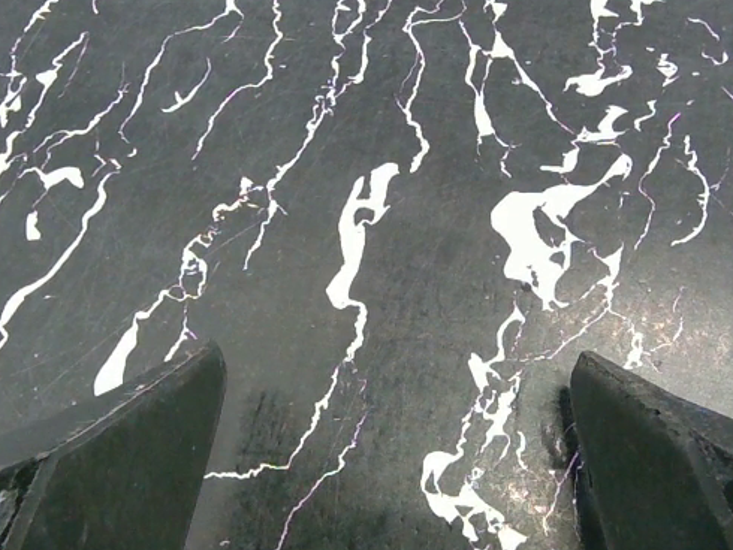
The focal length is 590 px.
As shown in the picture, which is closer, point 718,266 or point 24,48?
point 718,266

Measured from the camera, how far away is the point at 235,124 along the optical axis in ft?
0.689

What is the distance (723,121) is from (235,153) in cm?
16.0

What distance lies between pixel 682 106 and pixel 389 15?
0.360ft

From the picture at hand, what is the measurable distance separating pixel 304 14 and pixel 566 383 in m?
0.169

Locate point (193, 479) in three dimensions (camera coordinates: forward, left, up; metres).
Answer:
(0.132, 0.039, -0.046)

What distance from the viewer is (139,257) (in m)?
0.191

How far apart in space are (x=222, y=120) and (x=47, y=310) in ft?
0.280

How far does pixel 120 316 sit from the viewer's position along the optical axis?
183 millimetres

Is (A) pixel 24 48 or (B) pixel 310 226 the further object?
(A) pixel 24 48

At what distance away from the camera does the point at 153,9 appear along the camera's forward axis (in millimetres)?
243

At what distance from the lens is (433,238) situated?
0.178 meters

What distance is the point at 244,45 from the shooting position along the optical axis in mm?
226

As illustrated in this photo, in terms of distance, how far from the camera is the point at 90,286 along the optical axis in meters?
0.189

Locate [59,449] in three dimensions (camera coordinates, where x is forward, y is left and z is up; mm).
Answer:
(86, 44, -25)

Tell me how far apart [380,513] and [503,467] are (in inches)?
1.31

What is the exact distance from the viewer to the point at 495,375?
0.157 m

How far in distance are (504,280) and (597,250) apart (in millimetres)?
29

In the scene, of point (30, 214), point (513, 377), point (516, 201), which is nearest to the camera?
point (513, 377)

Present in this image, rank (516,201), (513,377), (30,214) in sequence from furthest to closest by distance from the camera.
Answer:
(30,214) → (516,201) → (513,377)

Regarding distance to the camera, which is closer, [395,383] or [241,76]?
[395,383]

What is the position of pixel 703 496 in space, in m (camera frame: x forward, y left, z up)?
(0.079, -0.048, -0.032)

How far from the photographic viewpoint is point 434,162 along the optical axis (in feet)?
0.625
